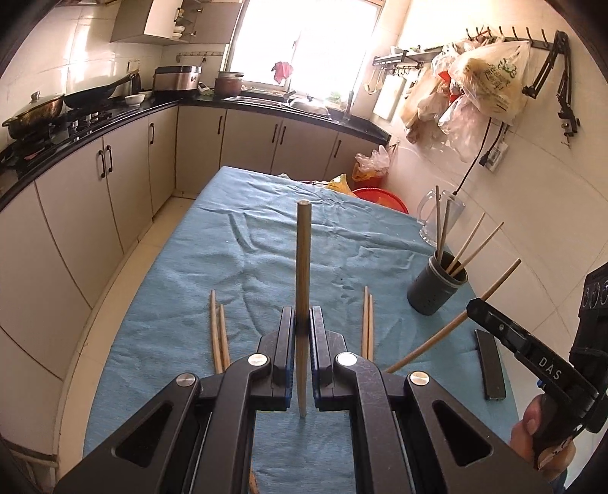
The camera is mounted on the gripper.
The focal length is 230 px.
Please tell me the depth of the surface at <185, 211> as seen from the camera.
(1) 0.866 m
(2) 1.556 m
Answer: 2
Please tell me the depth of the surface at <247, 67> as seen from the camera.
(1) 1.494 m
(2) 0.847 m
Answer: 1
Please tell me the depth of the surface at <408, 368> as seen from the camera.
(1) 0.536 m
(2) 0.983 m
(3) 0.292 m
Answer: 3
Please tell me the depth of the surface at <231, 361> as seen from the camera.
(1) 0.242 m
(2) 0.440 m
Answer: 1
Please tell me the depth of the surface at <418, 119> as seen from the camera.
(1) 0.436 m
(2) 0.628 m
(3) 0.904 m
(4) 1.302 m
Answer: 3
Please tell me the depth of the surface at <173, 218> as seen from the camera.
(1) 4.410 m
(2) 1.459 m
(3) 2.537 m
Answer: 2
